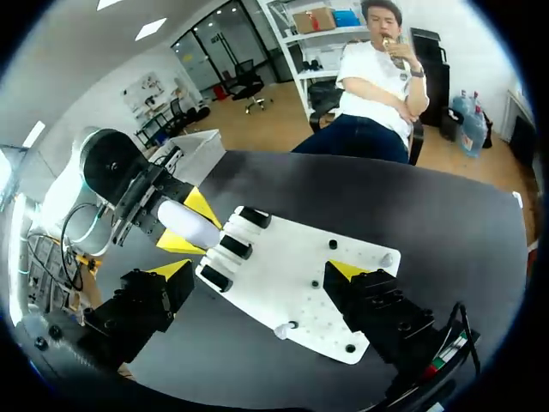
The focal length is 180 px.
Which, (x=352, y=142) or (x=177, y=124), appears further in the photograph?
(x=177, y=124)

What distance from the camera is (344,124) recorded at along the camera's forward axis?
2.367ft

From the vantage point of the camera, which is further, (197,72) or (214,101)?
(214,101)

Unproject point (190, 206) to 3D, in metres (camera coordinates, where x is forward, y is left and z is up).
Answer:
(0.161, 0.070, -0.006)

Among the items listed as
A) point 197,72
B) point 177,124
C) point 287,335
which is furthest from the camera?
point 197,72

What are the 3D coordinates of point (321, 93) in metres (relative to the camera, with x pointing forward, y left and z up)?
(1.604, -0.595, 1.123)

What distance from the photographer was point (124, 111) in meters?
2.865

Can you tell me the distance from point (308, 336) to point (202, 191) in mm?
404

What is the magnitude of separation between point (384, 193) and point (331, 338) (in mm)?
236

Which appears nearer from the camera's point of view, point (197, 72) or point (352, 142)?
point (352, 142)

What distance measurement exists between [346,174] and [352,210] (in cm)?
8.2

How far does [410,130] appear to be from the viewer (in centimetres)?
61.2

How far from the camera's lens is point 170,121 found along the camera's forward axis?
3.062m

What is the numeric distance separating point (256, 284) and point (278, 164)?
0.264 m

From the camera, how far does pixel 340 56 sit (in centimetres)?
111.1

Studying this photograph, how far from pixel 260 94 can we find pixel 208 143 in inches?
137.05

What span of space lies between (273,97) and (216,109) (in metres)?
1.611

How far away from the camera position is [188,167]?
1.440ft

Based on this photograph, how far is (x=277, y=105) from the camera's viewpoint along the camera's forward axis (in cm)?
258.7

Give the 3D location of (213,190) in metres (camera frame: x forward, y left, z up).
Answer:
(0.441, 0.128, 0.023)

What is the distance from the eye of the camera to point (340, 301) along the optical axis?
0.080 meters

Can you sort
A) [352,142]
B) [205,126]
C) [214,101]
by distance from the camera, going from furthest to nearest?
[214,101]
[205,126]
[352,142]

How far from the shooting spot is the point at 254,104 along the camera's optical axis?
2.877 metres
